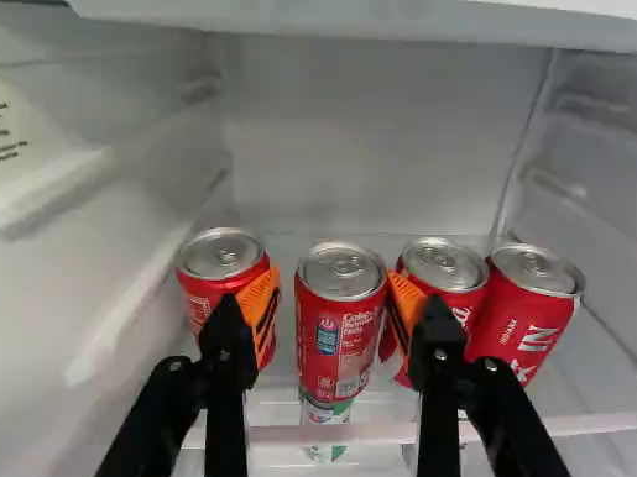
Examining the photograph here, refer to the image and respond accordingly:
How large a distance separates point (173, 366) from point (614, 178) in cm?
37.3

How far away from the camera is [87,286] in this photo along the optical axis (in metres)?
0.15

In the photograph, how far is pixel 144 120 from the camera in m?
0.19

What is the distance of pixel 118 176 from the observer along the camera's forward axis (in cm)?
16.8

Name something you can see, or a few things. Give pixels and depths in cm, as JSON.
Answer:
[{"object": "shelf", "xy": [616, 420], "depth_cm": 20.2}]

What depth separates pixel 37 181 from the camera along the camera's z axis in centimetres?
11.9

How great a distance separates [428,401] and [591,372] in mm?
291

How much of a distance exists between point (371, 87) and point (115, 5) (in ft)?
0.93

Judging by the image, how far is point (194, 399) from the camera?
0.385 ft

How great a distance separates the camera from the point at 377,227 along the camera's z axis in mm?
418

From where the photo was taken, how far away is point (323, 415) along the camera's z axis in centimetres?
21.2

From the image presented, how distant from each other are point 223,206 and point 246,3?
0.28 m

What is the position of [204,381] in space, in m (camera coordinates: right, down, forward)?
(-0.044, 0.056, 0.119)

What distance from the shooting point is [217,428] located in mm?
99

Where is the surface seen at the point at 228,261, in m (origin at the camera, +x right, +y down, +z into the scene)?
(-0.054, 0.014, 0.181)

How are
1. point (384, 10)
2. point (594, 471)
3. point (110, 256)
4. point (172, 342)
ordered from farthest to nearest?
point (594, 471), point (172, 342), point (110, 256), point (384, 10)

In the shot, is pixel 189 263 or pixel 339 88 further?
pixel 339 88

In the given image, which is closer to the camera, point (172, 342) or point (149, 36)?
point (149, 36)
